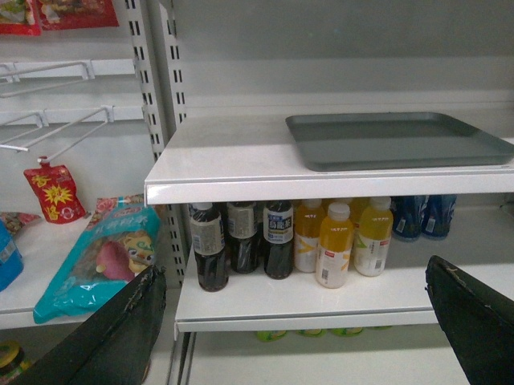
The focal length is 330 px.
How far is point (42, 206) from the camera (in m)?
0.804
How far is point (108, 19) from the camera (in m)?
0.620
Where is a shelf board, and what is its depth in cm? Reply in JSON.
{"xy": [393, 290], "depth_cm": 67.5}
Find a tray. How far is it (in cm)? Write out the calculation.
Position in the image: (341, 142)
Opposite edges: (296, 143), (496, 137)
Span in pixels = sqrt((496 - 296)^2 + (143 - 137)^2) = 200 px
Physical span: about 34.5 cm
Depth = focal length * physical span / span in pixels = 330 * 34.5 / 200 = 56.9 cm
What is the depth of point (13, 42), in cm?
65.2
